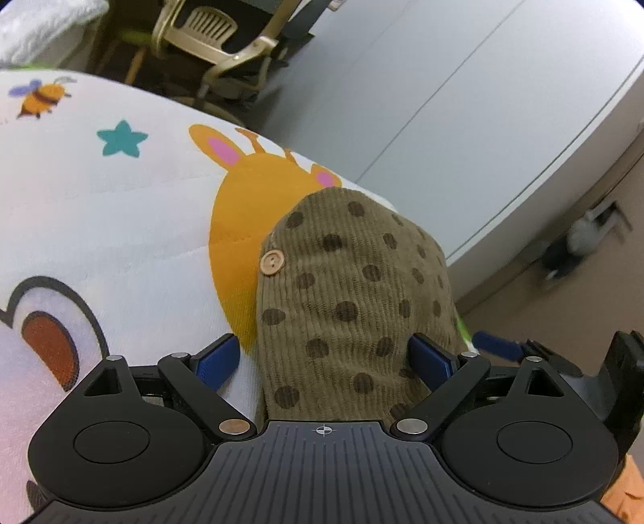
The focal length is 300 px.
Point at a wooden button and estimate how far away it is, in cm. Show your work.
Pixel: (273, 261)
Edge pixels: (272, 249), (272, 275)
Size in pixels = 275 - 249 = 26 px
True size ≈ 1.3 cm
Distance = focal length × true size / size in pixels = 300 × 1.3 / 26 = 15.0 cm
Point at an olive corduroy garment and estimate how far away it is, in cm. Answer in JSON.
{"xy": [341, 290], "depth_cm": 14.0}
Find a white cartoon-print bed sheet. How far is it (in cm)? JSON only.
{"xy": [121, 225], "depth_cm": 15.1}
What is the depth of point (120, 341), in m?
0.117
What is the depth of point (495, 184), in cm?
59.4
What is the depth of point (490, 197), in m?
0.605
